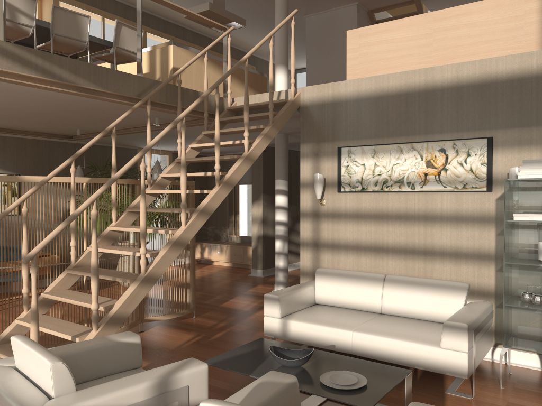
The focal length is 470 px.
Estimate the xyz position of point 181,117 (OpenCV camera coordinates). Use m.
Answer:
(-0.73, -0.70, 3.85)

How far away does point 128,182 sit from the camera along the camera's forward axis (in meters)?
4.77

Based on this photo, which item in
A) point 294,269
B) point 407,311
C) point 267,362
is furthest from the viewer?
point 294,269

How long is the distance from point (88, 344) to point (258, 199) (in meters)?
5.84

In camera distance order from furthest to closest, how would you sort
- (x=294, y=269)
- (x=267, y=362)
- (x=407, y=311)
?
(x=294, y=269) > (x=407, y=311) > (x=267, y=362)

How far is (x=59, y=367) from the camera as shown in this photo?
210 cm

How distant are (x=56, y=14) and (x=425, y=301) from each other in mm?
4725

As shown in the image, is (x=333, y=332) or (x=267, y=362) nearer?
(x=267, y=362)

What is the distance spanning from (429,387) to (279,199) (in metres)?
3.90

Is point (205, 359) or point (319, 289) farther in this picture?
point (319, 289)

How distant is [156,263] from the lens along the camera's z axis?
11.9 feet

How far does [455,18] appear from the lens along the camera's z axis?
4528 millimetres

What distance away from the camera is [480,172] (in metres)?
4.22

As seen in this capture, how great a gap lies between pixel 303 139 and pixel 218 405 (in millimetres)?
3971

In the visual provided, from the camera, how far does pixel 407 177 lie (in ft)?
15.1

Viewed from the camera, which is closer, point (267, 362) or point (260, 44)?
point (267, 362)

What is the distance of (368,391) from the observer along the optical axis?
9.21 feet

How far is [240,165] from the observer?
4.46m

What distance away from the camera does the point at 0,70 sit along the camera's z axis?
372 centimetres

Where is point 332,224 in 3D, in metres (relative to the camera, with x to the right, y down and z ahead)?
(0.67, 0.24, 5.12)

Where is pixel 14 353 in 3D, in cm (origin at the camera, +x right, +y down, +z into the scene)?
(-135, 80, 247)

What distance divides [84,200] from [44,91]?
1.16 metres

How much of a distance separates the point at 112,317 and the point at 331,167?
2.80m
